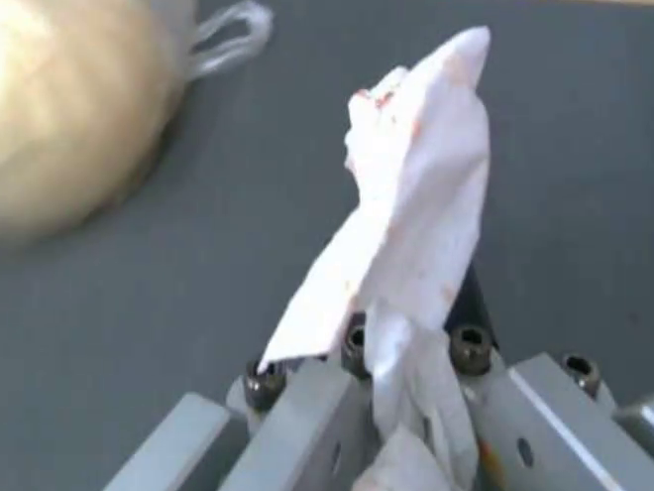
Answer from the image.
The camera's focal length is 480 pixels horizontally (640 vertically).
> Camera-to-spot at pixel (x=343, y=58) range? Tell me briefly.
Its depth is about 18.7cm.
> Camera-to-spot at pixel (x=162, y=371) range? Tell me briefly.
Its depth is about 13.5cm.
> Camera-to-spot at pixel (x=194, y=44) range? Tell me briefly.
Its depth is about 19.6cm.
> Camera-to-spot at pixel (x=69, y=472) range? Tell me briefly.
Its depth is about 12.5cm.
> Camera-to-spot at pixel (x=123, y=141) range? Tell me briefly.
Its depth is about 16.2cm.
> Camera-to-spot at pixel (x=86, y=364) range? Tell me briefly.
Its depth is about 13.8cm.
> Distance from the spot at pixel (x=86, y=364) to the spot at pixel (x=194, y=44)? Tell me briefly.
My estimate is 10.5cm.
